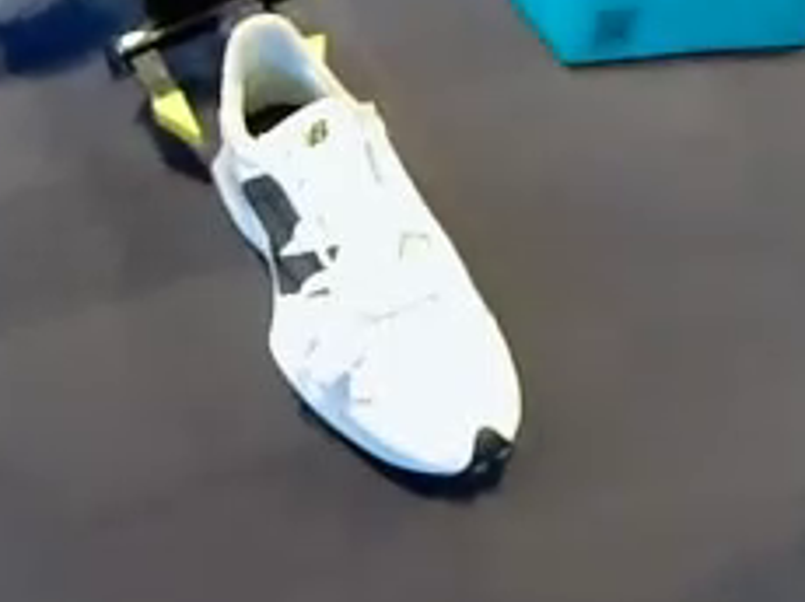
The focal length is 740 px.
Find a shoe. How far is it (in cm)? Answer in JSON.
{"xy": [386, 337], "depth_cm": 36.0}
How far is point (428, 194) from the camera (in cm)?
48.8
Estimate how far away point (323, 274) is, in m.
0.377
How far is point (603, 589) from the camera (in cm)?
37.6
